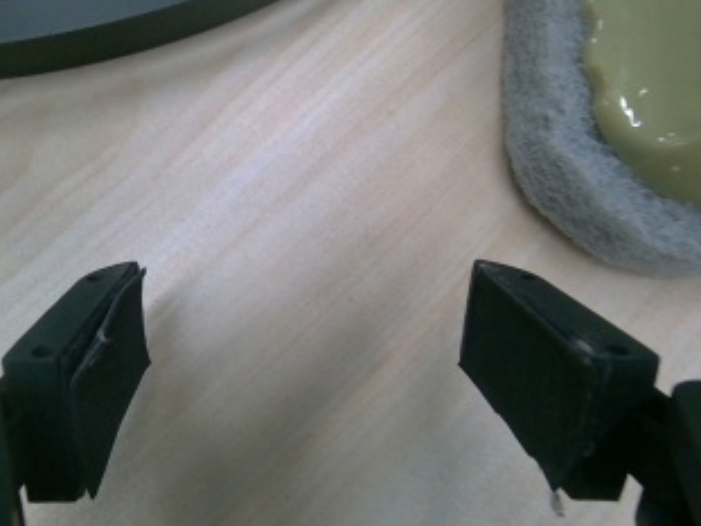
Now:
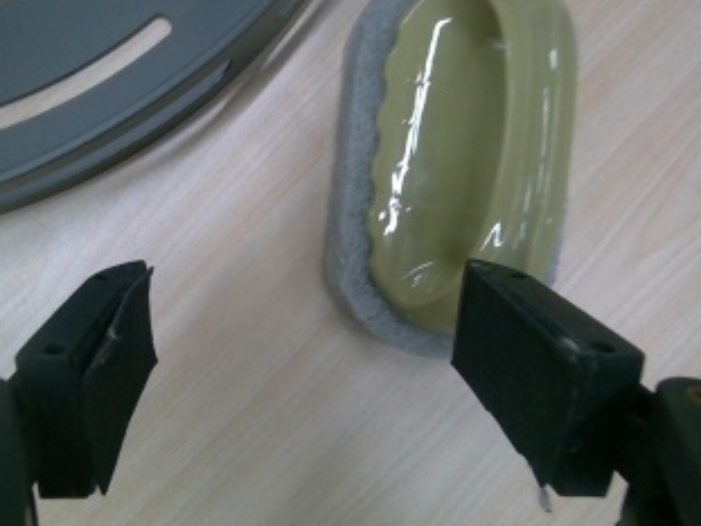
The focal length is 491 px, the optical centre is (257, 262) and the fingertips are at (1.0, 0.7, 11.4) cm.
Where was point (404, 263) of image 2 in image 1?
[662, 88]
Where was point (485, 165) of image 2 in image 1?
out of view
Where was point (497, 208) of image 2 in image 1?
out of view
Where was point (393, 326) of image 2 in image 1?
[636, 200]
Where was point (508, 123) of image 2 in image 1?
out of view
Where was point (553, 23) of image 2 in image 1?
out of view
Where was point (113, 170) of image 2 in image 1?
[229, 28]
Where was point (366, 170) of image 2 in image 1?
out of view
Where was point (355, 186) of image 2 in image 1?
[561, 18]
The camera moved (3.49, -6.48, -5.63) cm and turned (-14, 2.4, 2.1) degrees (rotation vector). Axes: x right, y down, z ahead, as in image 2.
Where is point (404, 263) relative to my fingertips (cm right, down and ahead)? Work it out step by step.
Same point in image 1: (662, 88)
Lens distortion: small
Without the rotation = (662, 88) rotated by (14, -2.4, -2.1) degrees = (669, -70)
Parallax in y = -70 - 263 = -333 px
Pixels from centre = -70 - 262 = -332 px
Depth = (focal length × move down - pixels from centre × move ahead) / parallax = (491 × (-6.48) - (-332) × (-5.63)) / (-333) = (-3181.68 - 1869.16) / (-333) = -5050.84 / (-333) = 15.2 cm
Right of the camera = (x - centre x) × depth / focal length = (404 - 257) × 15.2 / 491 = 4.6 cm
Down from the camera = (y - centre y) × depth / focal length = (263 - 262) × 15.2 / 491 = 0.0 cm
Offset = (right, down, depth) - fingertips = (4.6, 0.0, 15.2) - (1.0, 0.7, 11.4) = (3.6, -0.7, 3.8) cm
Would closing now pinch that exact spot? no
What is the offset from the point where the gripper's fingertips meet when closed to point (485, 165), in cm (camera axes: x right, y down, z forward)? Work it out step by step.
Same point in image 1: out of view, so can't triangulate
Depth by eye ≈ 14.0 cm
Right of the camera = (x - centre x) × depth / focal length = (485 - 257) × 14.0 / 491 = 6.5 cm
Down from the camera = (y - centre y) × depth / focal length = (165 - 262) × 14.0 / 491 = -2.8 cm
Offset = (right, down, depth) - fingertips = (6.5, -2.8, 14.0) - (1.0, 0.7, 11.4) = (5.5, -3.5, 2.6) cm
Would closing now pinch that exact spot? no
